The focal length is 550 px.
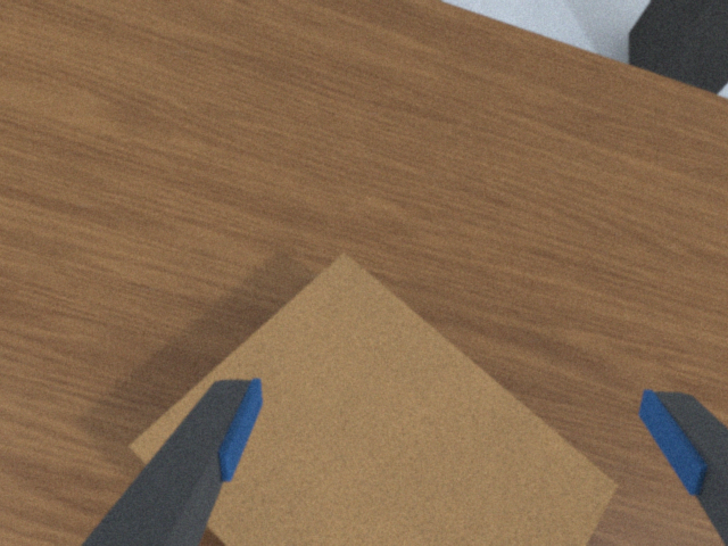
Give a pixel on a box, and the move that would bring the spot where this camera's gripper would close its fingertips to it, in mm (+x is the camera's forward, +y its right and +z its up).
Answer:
(386, 436), offset (210, -3, -69)

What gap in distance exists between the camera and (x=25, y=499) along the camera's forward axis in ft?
1.040

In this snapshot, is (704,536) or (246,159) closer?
(704,536)

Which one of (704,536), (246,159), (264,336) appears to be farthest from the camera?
(246,159)

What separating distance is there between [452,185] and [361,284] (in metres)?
0.160

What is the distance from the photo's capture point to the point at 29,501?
31.7 cm

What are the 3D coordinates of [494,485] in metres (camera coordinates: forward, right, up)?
(0.307, 0.073, -0.120)

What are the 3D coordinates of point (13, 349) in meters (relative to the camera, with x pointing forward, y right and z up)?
(0.353, -0.215, -0.047)

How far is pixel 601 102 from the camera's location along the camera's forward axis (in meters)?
0.547

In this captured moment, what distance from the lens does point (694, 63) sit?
4.820 feet

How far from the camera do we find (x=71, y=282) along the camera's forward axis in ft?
1.242

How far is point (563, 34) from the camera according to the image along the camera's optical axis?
1762 mm

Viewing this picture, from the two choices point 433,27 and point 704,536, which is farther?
point 433,27

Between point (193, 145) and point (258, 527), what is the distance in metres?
0.293

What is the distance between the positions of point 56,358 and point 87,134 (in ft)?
0.587

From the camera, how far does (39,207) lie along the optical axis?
1.314 feet

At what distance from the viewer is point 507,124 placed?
0.511 m

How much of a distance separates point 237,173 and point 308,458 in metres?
0.237
